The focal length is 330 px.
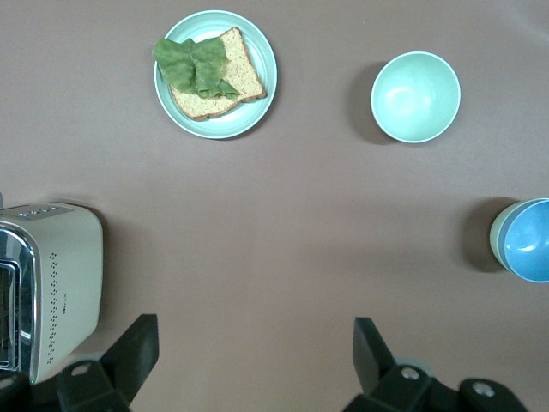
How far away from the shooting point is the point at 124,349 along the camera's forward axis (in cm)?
11.9

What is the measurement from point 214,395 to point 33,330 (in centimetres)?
34.4

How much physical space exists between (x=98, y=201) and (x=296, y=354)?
45.7 centimetres

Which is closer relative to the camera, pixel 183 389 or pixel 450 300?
pixel 450 300

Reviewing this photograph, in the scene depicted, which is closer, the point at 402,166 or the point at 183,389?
the point at 402,166

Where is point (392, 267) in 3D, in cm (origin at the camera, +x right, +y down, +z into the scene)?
(20.6, 10.3, 59.3)

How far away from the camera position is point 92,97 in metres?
0.565

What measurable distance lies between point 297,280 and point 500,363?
0.410m

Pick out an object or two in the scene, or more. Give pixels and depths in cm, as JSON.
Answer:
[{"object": "green bowl", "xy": [496, 238], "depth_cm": 53.9}]

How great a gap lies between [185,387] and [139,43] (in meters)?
0.629

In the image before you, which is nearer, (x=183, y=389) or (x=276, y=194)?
(x=276, y=194)

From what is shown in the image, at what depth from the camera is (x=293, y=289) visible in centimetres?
60.4

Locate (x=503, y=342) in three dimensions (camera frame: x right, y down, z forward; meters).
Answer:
(0.417, 0.245, 0.606)

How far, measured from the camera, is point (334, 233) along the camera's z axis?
0.588 metres

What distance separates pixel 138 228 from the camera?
597mm

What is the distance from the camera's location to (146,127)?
571 millimetres

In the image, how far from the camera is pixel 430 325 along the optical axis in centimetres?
60.6

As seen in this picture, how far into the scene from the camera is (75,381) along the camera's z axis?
0.327ft
